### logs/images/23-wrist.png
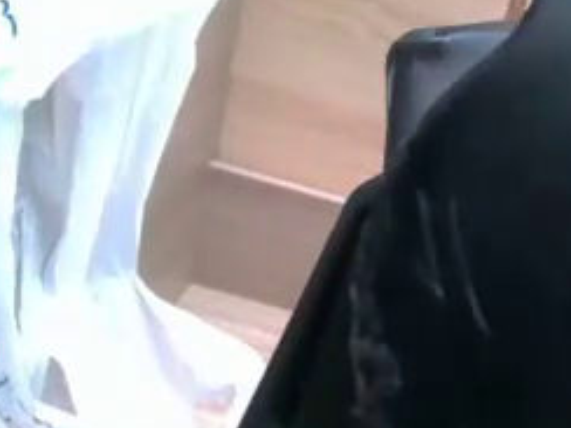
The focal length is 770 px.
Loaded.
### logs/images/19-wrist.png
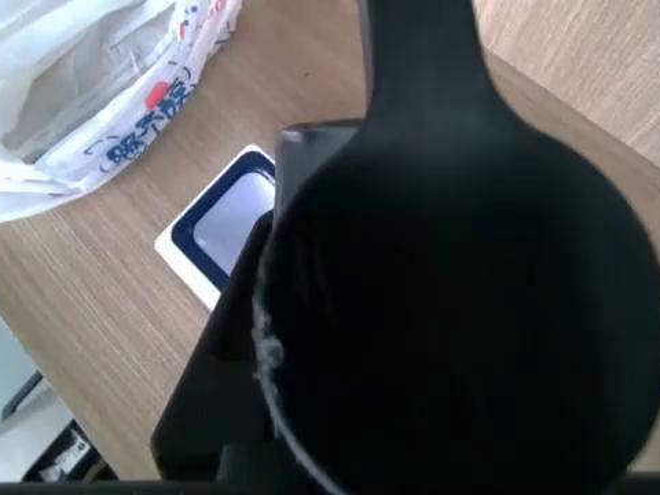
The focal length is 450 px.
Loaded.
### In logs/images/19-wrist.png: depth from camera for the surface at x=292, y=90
Estimated at 427 millimetres.

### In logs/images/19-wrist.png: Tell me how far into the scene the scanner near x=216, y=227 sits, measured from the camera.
333 millimetres or so.

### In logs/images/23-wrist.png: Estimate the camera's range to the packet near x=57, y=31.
Its depth is about 316 millimetres.

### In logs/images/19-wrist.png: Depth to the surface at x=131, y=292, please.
361 millimetres from the camera.

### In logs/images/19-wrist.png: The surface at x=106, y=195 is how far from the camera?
Looks like 389 millimetres.

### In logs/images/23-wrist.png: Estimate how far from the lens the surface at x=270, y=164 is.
Depth: 811 millimetres.

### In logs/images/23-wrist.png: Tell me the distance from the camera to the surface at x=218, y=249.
864 millimetres from the camera.

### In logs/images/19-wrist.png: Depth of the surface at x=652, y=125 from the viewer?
Depth: 343 millimetres.

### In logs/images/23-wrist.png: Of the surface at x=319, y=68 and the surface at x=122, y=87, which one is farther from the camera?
The more distant is the surface at x=319, y=68.

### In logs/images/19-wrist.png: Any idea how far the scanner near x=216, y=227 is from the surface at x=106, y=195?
About 129 millimetres.

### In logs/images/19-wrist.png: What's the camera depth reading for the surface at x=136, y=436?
I'd say 324 millimetres.

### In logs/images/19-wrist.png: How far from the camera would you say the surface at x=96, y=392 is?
That's 336 millimetres.

